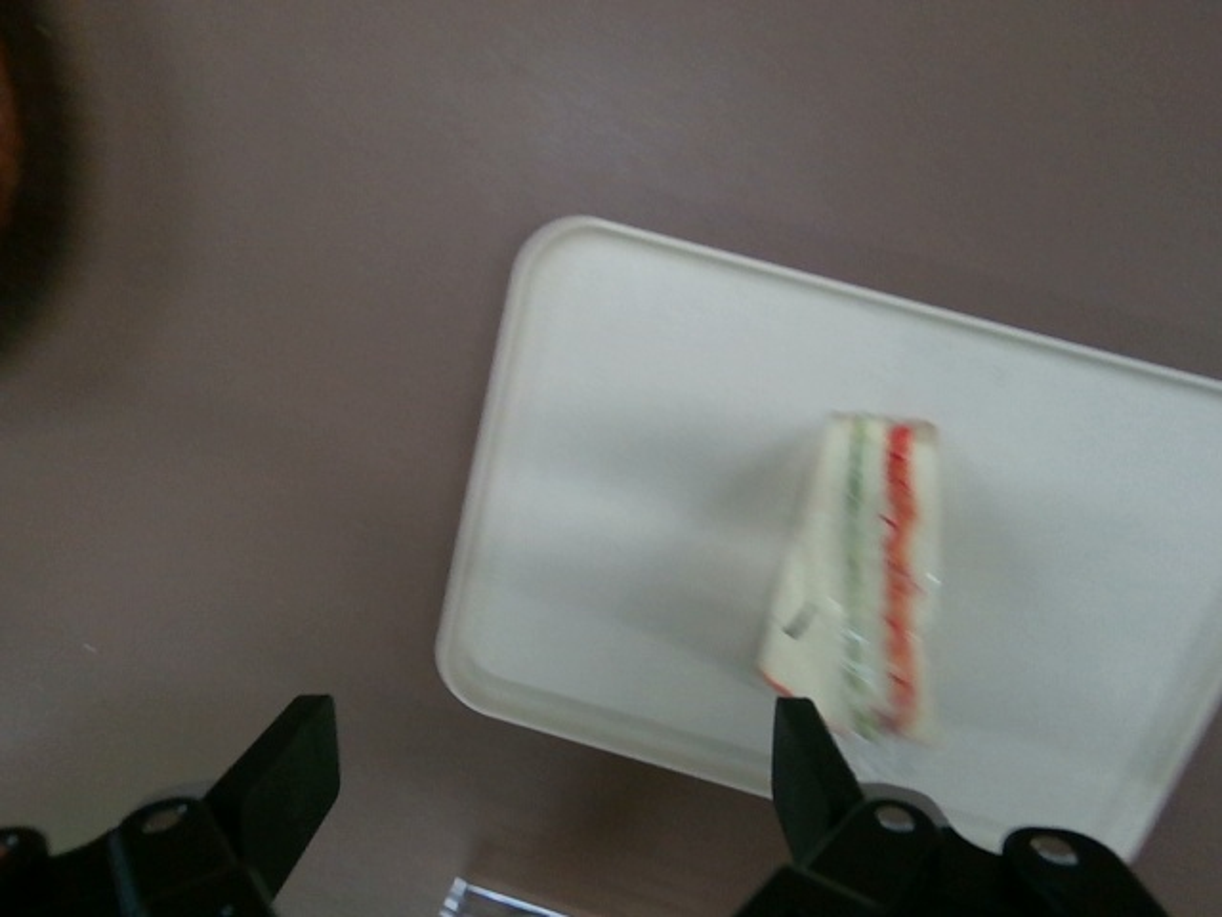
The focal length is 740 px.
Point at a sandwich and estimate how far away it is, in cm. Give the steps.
Position in the image: (867, 577)
Edge pixels: (839, 731), (866, 415)
Apparent size = √((866 − 839)² + (731 − 415)²) = 317 px
True size ≈ 15.4 cm
Distance = focal length × true size / apparent size = 740 × 15.4 / 317 = 35.9 cm
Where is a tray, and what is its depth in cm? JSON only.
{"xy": [632, 497], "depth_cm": 37.8}
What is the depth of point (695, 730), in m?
0.41
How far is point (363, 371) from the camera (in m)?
0.38
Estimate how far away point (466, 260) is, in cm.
36.0
